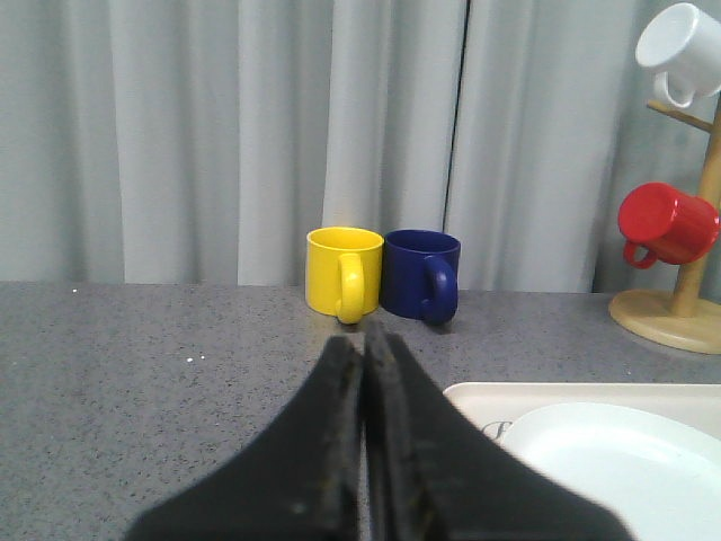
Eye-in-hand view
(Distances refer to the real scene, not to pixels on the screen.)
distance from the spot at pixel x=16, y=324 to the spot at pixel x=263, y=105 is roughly 0.349 m
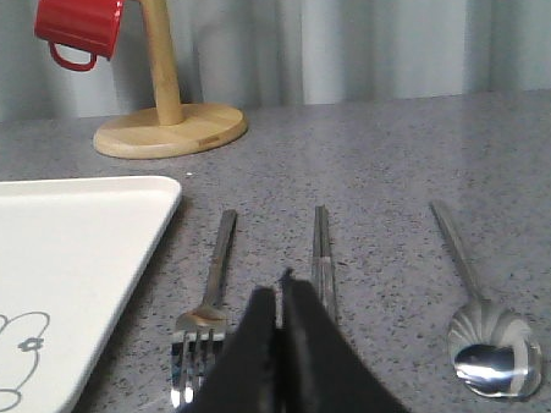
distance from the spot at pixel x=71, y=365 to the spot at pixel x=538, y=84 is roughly 0.577 m
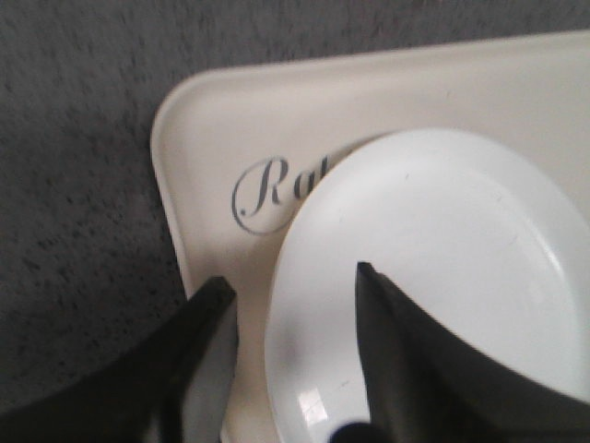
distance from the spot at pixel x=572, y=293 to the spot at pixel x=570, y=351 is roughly 0.029 m
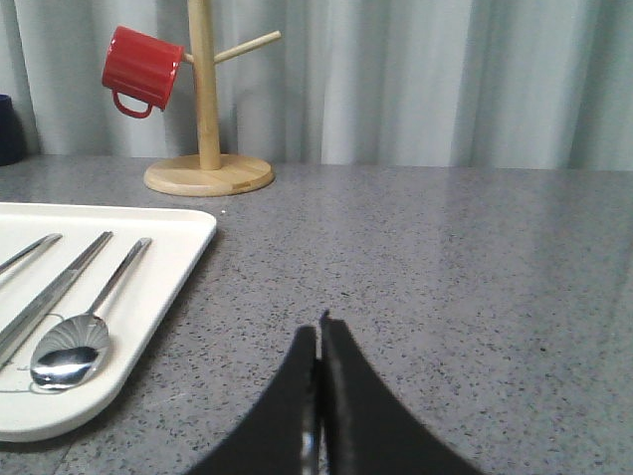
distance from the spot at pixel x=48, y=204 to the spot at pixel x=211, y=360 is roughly 0.274 m
